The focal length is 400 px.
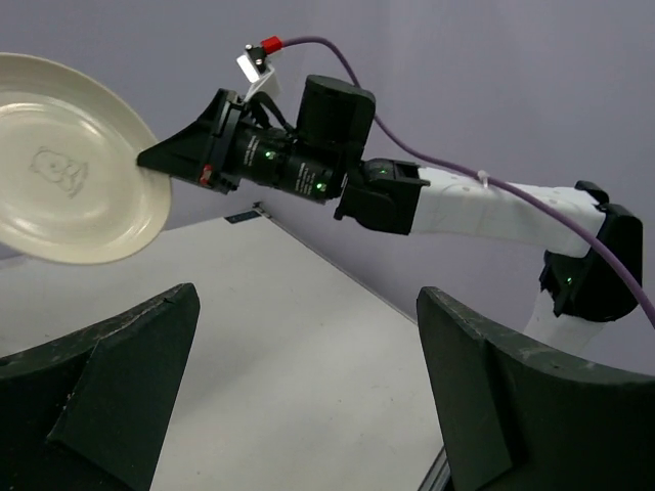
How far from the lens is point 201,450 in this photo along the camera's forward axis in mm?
522

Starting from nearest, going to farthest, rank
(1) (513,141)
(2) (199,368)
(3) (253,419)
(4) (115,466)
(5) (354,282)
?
(4) (115,466) < (3) (253,419) < (2) (199,368) < (1) (513,141) < (5) (354,282)

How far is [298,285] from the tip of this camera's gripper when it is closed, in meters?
0.729

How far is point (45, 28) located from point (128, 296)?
0.420 metres

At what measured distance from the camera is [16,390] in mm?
63

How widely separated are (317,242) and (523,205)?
720 millimetres

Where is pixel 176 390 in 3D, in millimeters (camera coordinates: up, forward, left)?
(-46, 131, 47)

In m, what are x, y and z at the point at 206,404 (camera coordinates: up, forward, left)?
(-0.224, 0.578, 0.164)

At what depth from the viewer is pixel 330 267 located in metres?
0.977

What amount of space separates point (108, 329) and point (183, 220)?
904mm

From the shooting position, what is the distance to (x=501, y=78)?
71.9 cm

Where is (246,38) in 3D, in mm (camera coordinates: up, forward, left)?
(430, 812, 150)

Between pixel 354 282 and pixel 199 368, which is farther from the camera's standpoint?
pixel 354 282

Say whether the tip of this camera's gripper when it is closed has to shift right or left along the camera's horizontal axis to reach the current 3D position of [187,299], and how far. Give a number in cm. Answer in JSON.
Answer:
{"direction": "left", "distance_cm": 4.1}

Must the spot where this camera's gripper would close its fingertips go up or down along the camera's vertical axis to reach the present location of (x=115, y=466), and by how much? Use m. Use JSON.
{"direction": "down", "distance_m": 0.034}

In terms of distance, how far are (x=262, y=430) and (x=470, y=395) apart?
1.768ft

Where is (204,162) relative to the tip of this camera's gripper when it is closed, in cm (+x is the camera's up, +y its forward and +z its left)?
(10.2, 24.3, 10.8)

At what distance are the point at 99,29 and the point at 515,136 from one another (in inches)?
28.23

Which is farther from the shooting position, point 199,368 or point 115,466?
point 199,368

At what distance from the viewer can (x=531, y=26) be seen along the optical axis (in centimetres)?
67.2

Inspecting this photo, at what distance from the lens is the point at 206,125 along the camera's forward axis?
1.311ft

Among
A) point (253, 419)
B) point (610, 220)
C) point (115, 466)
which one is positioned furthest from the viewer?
point (253, 419)

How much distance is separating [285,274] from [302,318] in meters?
0.138

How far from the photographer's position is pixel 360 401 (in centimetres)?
66.9

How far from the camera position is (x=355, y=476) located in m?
0.559

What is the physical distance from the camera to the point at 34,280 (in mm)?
663
